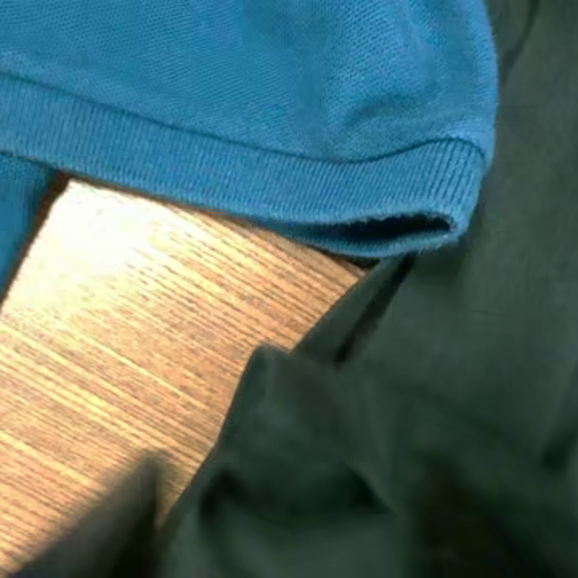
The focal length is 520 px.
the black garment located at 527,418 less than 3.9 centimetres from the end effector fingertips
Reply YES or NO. NO
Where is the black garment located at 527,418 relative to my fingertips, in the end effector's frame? 6.9 centimetres to the right, 2.8 centimetres down, 4.9 centimetres forward
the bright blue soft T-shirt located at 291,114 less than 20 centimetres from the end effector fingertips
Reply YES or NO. YES
